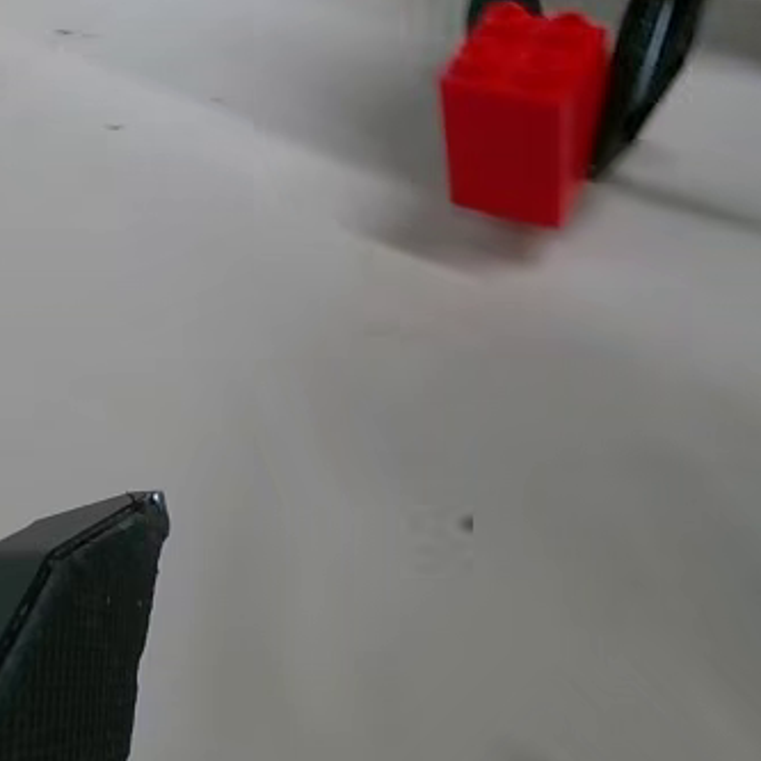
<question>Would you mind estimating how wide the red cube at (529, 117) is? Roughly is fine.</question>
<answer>4cm</answer>
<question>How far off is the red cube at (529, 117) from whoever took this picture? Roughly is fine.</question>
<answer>20cm</answer>
